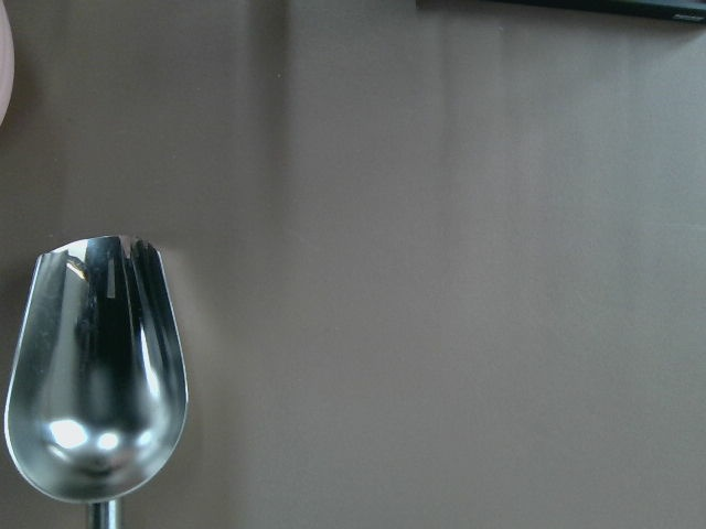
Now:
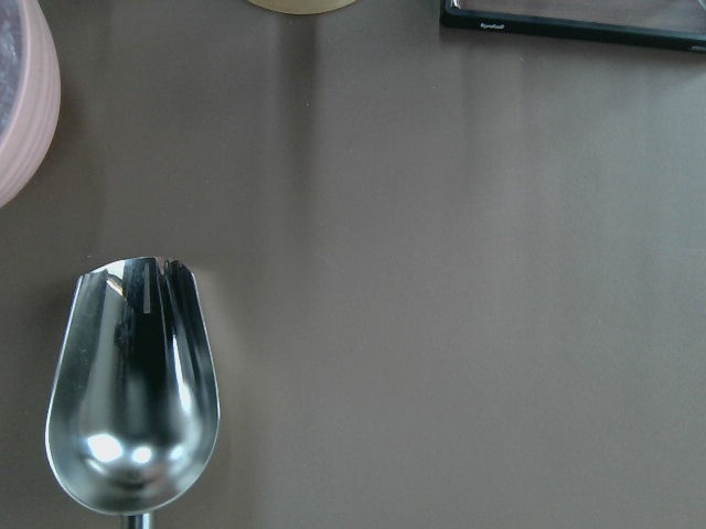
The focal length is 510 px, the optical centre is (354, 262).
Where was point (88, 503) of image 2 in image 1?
[50, 491]
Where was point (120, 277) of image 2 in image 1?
[82, 259]
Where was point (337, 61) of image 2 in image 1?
[308, 30]
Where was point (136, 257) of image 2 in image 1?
[100, 236]
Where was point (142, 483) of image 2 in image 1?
[109, 469]
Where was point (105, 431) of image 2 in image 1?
[68, 417]
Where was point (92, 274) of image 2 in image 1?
[52, 254]
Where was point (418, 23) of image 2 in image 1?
out of view
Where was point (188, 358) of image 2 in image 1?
[155, 342]
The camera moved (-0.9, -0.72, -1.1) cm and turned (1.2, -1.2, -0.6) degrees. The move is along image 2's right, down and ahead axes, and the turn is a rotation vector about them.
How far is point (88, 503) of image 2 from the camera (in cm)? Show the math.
Same point in image 1: (50, 491)
Lens distortion: small
Without the rotation = (50, 491) rotated by (-1.2, 1.2, 0.6) degrees = (59, 498)
Parallax in x = 59 - 88 = -29 px
Pixels from centre = 59 - 354 = -295 px
Depth = (focal length × move right - pixels from centre × move ahead) / parallax = (510 × (-0.9) - (-295) × (-1.1)) / (-29) = (-459 - 324.5) / (-29) = -783.5 / (-29) = 27.0 cm
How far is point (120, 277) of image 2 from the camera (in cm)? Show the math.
Same point in image 1: (82, 259)
Lens distortion: small
Without the rotation = (82, 259) rotated by (-1.2, 1.2, 0.6) degrees = (96, 267)
Parallax in x = 96 - 120 = -24 px
Pixels from centre = 96 - 354 = -258 px
Depth = (focal length × move right - pixels from centre × move ahead) / parallax = (510 × (-0.9) - (-258) × (-1.1)) / (-24) = (-459 - 283.8) / (-24) = -742.8 / (-24) = 30.9 cm
